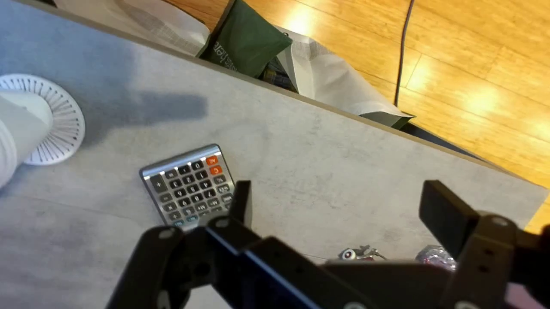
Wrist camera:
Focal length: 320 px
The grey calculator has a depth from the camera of 393mm.
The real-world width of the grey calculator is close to 100mm.
